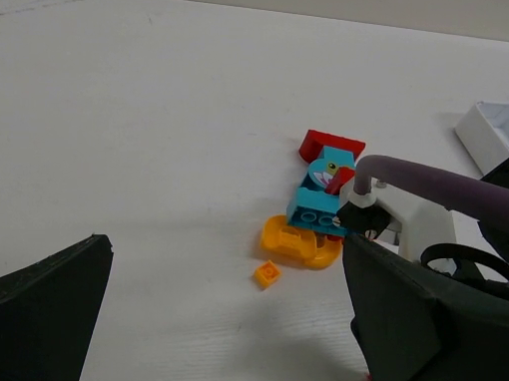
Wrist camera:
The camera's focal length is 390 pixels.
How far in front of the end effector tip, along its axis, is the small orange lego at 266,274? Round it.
Approximately 7 centimetres.
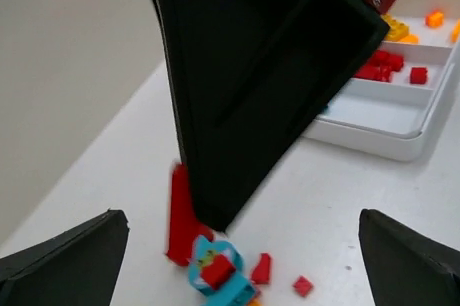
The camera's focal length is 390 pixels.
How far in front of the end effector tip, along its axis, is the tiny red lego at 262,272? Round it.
Approximately 11 centimetres.
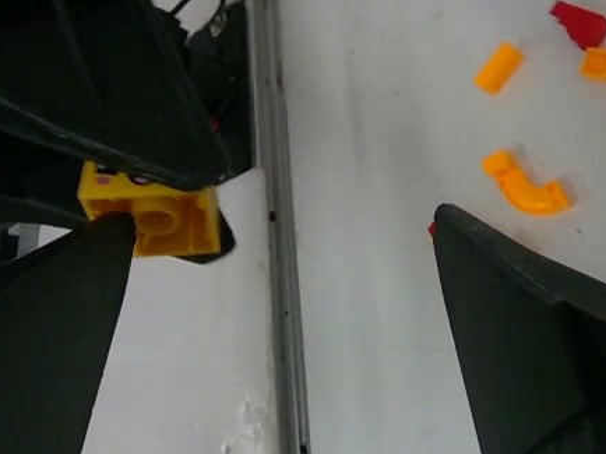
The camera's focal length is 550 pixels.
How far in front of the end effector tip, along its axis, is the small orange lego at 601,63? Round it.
Approximately 15 centimetres.
